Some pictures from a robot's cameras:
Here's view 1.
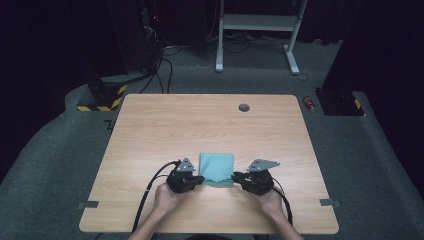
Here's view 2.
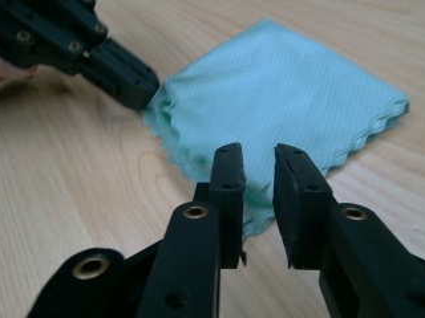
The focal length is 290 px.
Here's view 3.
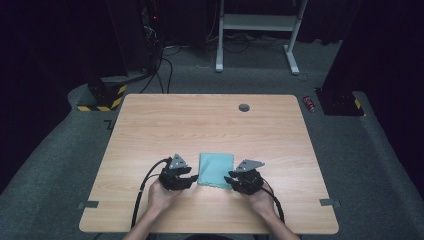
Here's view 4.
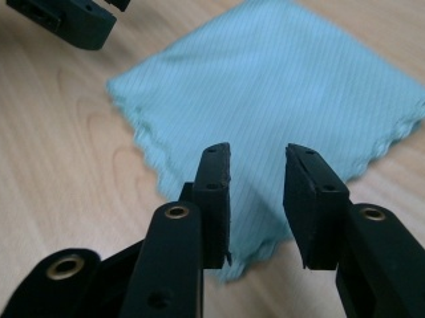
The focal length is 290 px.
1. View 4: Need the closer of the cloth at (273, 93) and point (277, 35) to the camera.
cloth at (273, 93)
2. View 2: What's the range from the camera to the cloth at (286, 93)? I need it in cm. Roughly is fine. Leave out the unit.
18
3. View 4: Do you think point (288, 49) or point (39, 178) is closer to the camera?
point (39, 178)
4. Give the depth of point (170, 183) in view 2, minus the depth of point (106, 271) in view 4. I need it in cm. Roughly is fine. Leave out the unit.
10
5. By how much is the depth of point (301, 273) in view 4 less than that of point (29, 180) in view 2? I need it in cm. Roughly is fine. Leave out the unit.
8
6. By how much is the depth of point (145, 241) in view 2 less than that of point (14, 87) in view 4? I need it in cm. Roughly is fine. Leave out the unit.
3
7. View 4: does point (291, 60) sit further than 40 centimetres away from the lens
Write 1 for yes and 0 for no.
0
